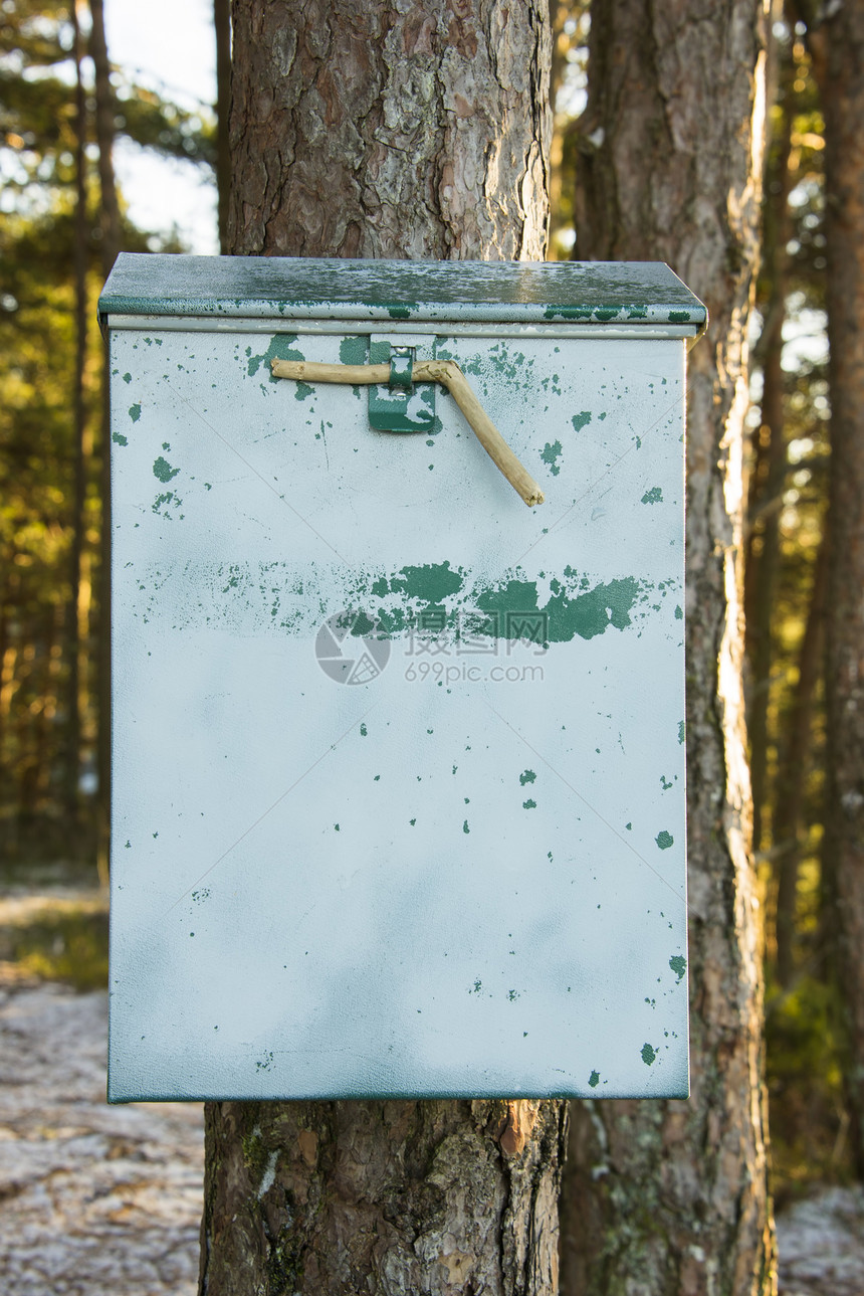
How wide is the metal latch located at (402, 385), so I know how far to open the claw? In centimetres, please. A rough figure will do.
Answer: 3 cm
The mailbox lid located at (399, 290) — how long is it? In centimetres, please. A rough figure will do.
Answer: 28 cm
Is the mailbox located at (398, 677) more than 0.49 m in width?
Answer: no
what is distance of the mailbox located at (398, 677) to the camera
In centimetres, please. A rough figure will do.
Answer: 62 cm
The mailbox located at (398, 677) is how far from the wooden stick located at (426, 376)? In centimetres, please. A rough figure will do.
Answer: 14 cm
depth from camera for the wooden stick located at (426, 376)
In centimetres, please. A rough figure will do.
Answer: 62 cm
